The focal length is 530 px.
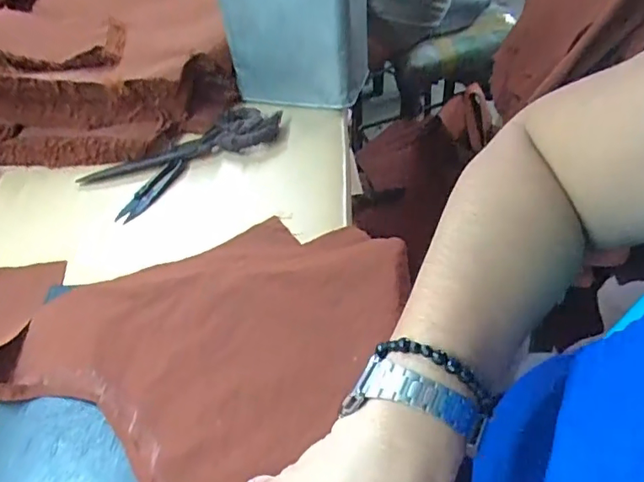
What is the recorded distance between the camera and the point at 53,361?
388mm

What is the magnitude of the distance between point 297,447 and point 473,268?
15.9 centimetres

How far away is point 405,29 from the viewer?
1.086m

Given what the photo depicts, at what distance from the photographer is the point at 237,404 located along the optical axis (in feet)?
1.162

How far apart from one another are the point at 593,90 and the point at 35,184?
54.6 cm

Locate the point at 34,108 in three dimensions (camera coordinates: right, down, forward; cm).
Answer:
(-32.8, -15.2, 60.2)

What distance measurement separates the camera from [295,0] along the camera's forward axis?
55.8 cm

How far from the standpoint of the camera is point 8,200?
0.565 m

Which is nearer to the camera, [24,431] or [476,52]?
[24,431]

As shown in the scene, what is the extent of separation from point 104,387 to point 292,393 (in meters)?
0.135

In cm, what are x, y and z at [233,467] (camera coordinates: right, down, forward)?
(-5.6, 14.2, 33.0)

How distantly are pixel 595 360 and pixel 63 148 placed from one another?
1.865 feet

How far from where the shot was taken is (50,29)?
2.230 ft

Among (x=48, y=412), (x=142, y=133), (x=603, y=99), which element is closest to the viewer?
(x=603, y=99)

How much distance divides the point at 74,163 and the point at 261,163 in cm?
21.5

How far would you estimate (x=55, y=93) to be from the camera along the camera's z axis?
59.1cm

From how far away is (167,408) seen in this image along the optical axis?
1.186ft

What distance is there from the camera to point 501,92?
91.3cm

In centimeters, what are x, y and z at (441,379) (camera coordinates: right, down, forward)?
(5.6, 6.5, 24.8)

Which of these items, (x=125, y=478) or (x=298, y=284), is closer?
(x=125, y=478)

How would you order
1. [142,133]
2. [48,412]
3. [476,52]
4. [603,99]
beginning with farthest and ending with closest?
[476,52] > [142,133] > [48,412] > [603,99]

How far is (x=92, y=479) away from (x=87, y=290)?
0.164m

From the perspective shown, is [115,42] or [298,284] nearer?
[298,284]
